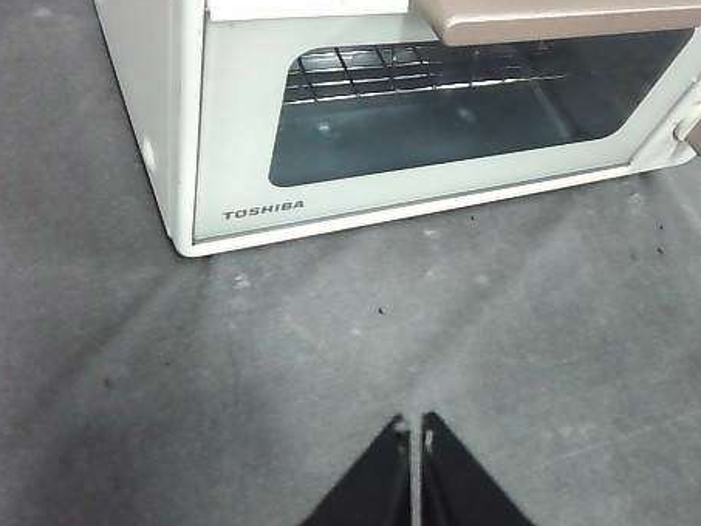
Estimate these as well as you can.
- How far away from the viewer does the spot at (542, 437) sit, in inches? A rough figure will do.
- Approximately 15 inches.
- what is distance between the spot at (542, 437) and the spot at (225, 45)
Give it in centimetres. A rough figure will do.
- Around 26 centimetres.
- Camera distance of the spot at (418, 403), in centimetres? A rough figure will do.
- 37 centimetres.
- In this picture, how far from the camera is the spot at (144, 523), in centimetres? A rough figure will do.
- The spot at (144, 523) sits about 32 centimetres away.
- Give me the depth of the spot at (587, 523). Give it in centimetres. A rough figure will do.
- Somewhere near 36 centimetres.
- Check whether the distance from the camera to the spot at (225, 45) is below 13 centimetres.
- no
